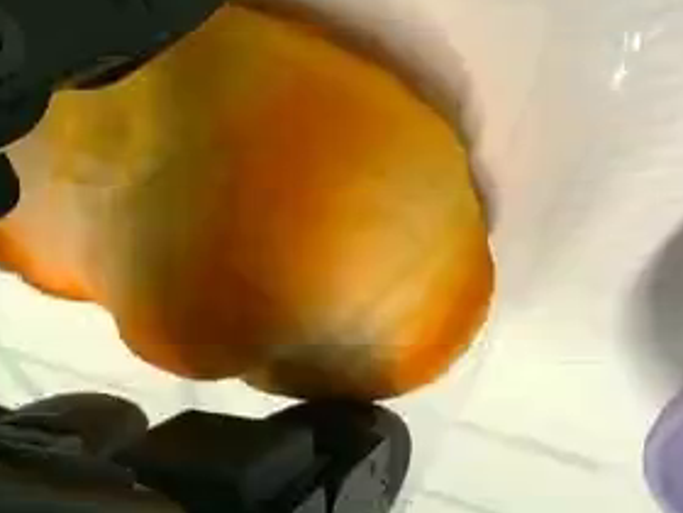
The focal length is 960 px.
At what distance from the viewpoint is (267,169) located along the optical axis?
13.1 centimetres

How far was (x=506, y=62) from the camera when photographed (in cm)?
13.9

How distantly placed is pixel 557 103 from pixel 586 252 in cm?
4.1

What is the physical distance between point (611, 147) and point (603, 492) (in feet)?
0.551

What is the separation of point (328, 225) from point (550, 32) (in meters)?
0.039

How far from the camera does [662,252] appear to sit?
0.170 m

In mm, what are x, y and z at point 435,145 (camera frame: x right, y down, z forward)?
(13, -16, 142)

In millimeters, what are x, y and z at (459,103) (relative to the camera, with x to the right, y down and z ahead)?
(18, -23, 151)

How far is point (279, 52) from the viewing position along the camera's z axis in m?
0.130

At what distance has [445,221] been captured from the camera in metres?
0.142

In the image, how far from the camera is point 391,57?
146 millimetres

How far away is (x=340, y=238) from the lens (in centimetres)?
13.4

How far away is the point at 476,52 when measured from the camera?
13.9cm

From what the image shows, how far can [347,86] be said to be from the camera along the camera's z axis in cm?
13.3

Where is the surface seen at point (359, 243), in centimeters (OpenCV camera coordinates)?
(0.2, -0.2, 13.5)
